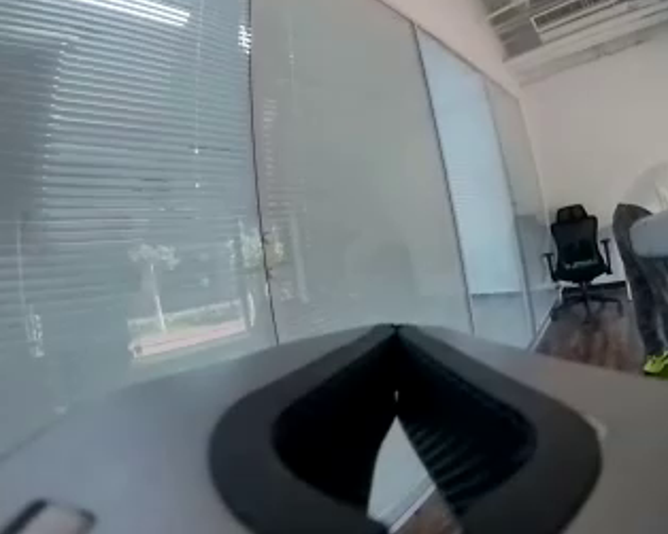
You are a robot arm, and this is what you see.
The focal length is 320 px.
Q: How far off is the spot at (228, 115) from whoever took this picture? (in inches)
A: Relative to the camera, the spot at (228, 115) sits at a depth of 27.1 inches.
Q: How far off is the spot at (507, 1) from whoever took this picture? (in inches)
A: Relative to the camera, the spot at (507, 1) sits at a depth of 76.8 inches.
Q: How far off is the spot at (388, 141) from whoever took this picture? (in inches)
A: Relative to the camera, the spot at (388, 141) sits at a depth of 41.8 inches.
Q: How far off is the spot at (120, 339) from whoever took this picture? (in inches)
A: Relative to the camera, the spot at (120, 339) sits at a depth of 22.0 inches.
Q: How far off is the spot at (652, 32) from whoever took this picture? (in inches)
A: Relative to the camera, the spot at (652, 32) sits at a depth of 60.4 inches.
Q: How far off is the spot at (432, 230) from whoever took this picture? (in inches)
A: Relative to the camera, the spot at (432, 230) sits at a depth of 47.5 inches.
